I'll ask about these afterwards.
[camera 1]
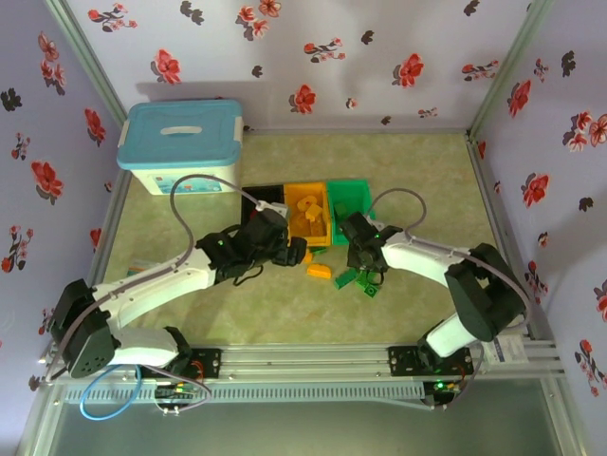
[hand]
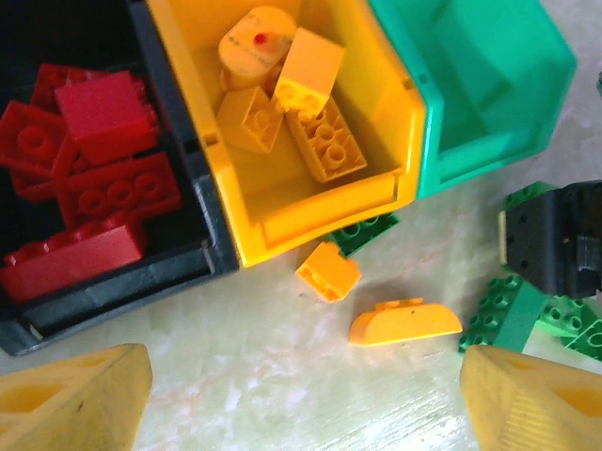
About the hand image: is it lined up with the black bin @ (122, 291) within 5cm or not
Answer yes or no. no
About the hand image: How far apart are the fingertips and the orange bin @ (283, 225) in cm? 11.8cm from the fingertips.
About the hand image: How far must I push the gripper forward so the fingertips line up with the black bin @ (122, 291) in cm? 7.9cm forward.
